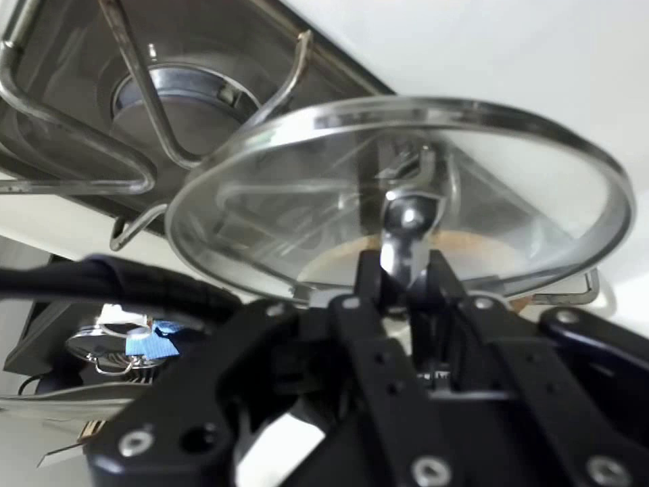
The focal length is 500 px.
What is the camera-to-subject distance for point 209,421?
0.287ft

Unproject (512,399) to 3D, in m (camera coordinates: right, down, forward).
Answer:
(0.035, 0.029, 0.094)

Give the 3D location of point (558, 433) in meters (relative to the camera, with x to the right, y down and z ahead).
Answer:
(0.037, 0.030, 0.080)

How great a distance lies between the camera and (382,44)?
25.8cm

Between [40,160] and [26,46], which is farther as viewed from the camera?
[40,160]

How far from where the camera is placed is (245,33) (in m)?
0.256

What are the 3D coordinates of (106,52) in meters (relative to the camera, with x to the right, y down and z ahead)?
(-0.115, -0.101, 0.260)

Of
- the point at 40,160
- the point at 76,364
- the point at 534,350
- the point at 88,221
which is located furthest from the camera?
the point at 76,364

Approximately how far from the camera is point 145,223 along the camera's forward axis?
1.098 ft

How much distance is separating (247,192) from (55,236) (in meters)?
0.284

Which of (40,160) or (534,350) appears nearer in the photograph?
(534,350)

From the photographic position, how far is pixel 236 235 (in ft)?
0.677

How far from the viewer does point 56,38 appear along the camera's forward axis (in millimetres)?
250

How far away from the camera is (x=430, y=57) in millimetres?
265

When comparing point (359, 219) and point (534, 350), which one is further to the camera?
point (359, 219)

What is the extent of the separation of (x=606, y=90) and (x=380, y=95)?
12.7 centimetres

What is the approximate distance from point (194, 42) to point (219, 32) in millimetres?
16

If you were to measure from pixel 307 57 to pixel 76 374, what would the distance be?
1.411 m

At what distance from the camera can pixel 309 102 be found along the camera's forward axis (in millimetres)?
287

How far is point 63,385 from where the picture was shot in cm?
140.4

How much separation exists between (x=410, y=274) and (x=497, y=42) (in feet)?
0.529

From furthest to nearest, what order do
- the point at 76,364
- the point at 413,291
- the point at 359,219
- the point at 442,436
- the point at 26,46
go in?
the point at 76,364
the point at 26,46
the point at 359,219
the point at 413,291
the point at 442,436

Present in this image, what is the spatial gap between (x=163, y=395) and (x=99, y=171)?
0.282 meters
